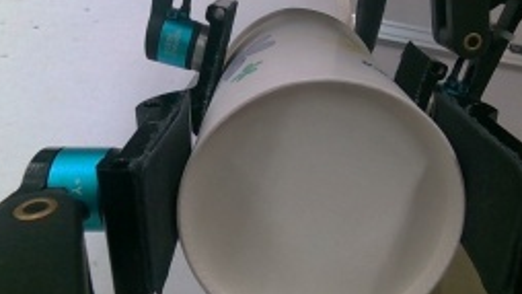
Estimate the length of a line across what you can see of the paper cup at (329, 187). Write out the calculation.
True span ≈ 5.2 cm
Edges: (200, 137), (458, 237)
Span in pixels = √((458 − 200)² + (237 − 137)²) = 277 px
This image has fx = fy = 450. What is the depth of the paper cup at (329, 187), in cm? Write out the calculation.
Depth = focal length × true span / span in pixels = 450 × 5.2 / 277 = 8.4 cm
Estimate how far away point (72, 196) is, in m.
0.072
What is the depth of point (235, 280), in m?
0.086
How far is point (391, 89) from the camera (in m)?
0.077
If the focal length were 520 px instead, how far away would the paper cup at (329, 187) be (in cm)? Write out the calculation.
Depth = focal length × true span / span in pixels = 520 × 5.2 / 277 = 9.8 cm
